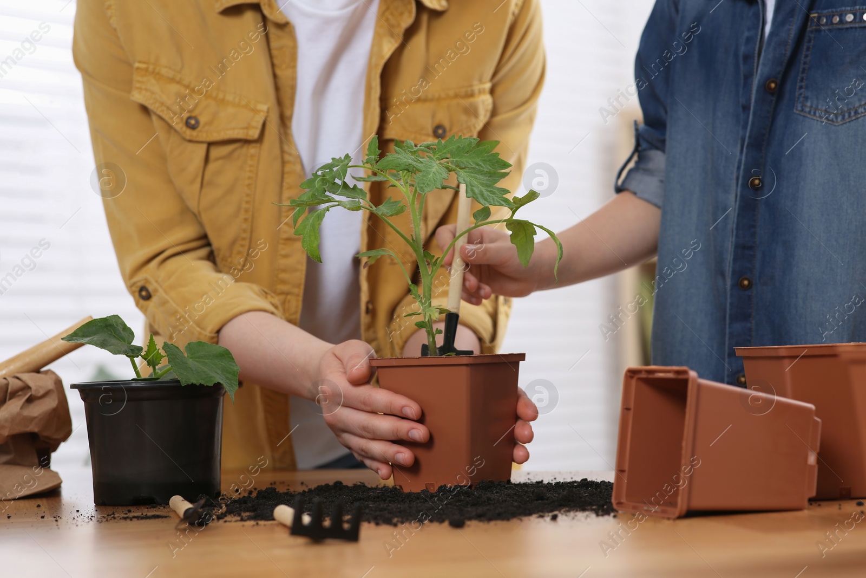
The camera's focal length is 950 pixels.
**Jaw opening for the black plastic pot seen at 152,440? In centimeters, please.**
11.1 centimeters or so.

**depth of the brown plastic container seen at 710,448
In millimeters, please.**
669 millimeters or so.

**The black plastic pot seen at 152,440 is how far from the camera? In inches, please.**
It's 31.1 inches away.

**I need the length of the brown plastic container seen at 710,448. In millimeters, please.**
My estimate is 142 millimeters.

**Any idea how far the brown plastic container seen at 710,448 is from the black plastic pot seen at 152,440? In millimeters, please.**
About 445 millimeters.

